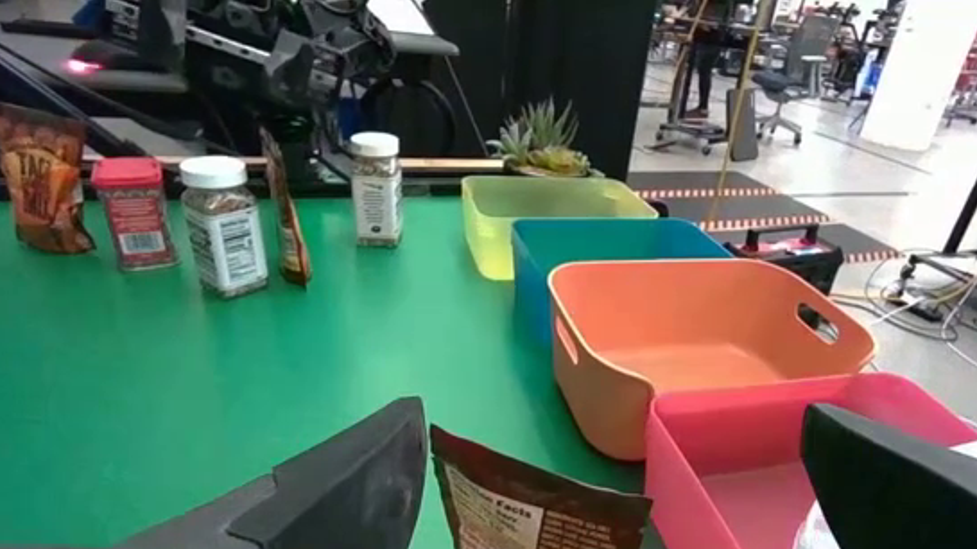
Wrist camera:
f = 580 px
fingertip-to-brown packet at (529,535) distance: 8.4 centimeters
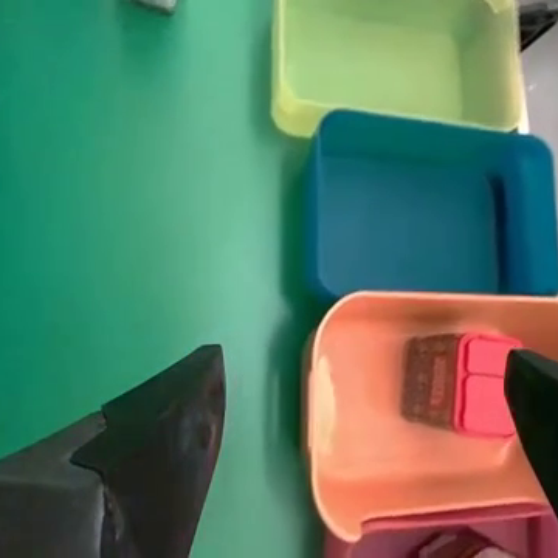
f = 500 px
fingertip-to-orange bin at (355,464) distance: 28.0 centimeters
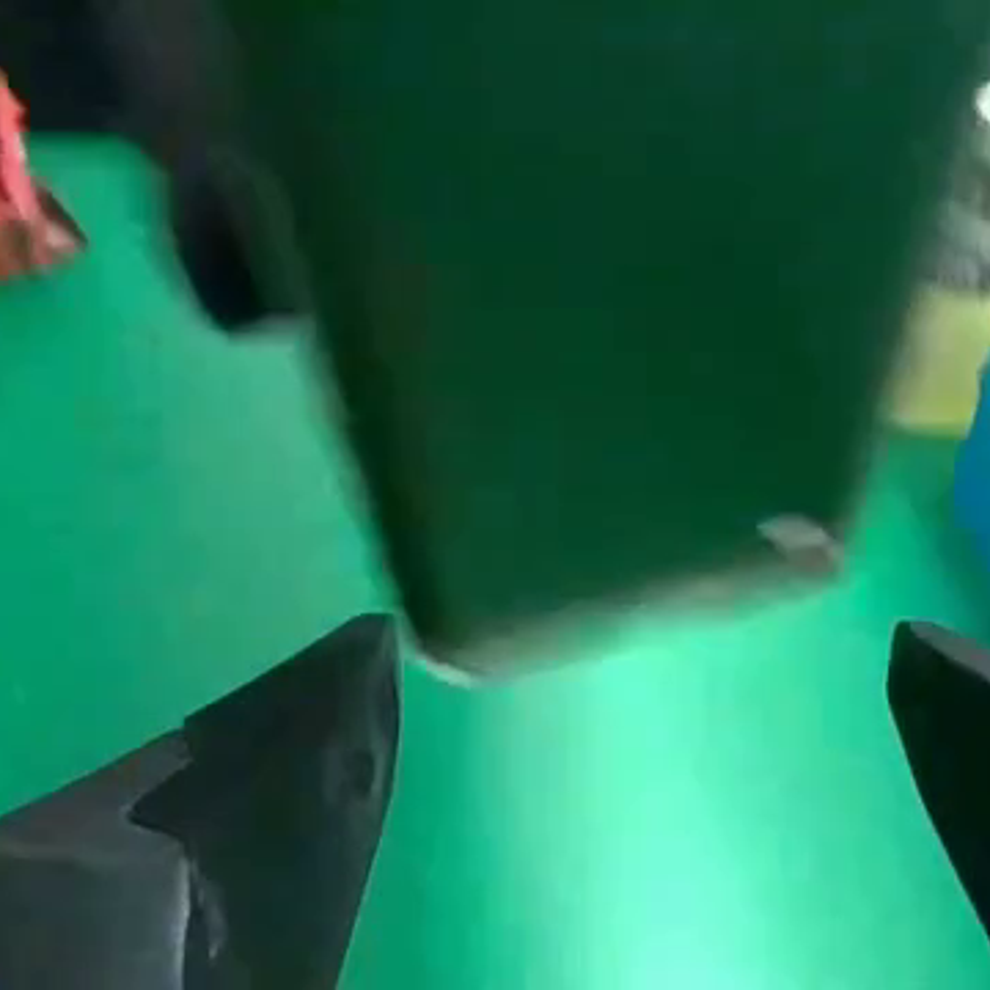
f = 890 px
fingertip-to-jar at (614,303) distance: 6.0 centimeters
